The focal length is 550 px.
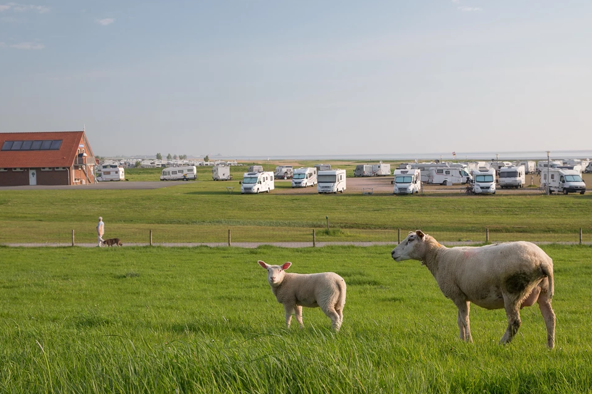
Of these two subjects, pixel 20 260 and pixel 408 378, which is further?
pixel 20 260

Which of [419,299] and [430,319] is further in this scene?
[419,299]

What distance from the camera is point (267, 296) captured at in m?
13.6

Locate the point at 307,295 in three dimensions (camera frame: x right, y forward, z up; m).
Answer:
(0.20, 9.45, -1.70)

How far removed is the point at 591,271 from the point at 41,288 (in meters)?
16.5

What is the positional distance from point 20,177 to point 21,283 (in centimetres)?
6571

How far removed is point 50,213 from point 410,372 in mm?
46331

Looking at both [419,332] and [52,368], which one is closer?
[52,368]

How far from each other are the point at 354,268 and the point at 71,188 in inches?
2258

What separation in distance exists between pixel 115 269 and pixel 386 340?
1495 cm

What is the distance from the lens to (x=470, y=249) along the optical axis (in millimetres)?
8522

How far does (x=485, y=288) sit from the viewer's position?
308 inches

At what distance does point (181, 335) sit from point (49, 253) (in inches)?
718

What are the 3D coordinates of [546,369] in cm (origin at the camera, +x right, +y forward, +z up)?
(239, 520, -164)

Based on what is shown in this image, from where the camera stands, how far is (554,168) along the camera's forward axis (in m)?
57.2

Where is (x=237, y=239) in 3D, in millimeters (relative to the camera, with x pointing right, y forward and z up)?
(-3232, 30414, -2364)

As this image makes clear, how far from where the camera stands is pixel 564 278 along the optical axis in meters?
16.2

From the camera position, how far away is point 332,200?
5223cm

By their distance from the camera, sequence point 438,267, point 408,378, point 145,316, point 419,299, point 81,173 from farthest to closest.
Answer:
point 81,173, point 419,299, point 145,316, point 438,267, point 408,378

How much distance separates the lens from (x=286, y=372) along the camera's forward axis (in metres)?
4.23

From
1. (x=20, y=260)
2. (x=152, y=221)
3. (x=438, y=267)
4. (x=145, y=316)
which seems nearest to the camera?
(x=438, y=267)

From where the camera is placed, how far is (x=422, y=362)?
5191 mm

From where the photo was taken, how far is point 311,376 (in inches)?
163
